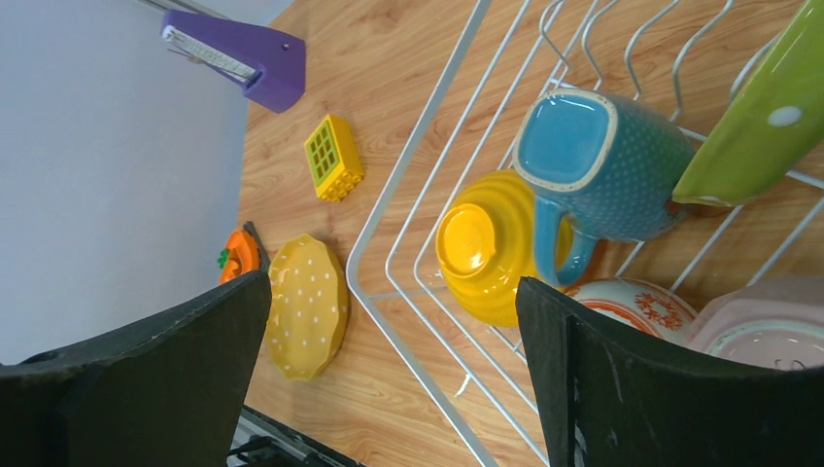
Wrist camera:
Are both of these false from the camera's view: 'the cup is right of the gripper' and 'the gripper is left of the cup'? no
Which side edge, right or left, would the green plate at (768, 131) leave the frame through if it took the longest horizontal path out? left
In image terms, which way, right or left, should the gripper shift to go from the small yellow grid block at (335, 167) over to the cup? right
Would the NumPy slice img[:, img.shape[1] // 2:] include the part of the green plate at (768, 131)? yes
